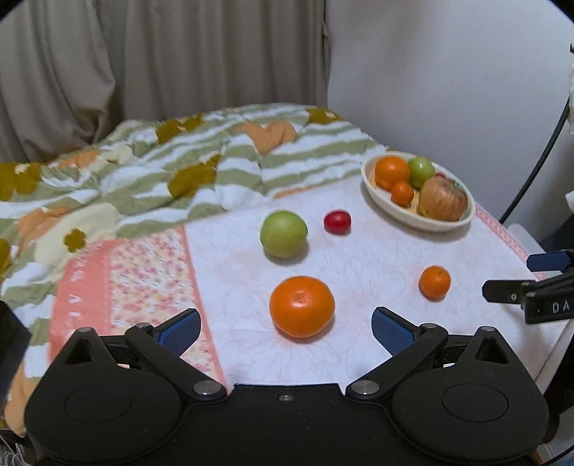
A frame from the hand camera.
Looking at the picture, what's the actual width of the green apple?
5.3 centimetres
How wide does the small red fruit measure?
3.6 centimetres
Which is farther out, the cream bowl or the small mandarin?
the cream bowl
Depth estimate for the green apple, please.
28.3 centimetres
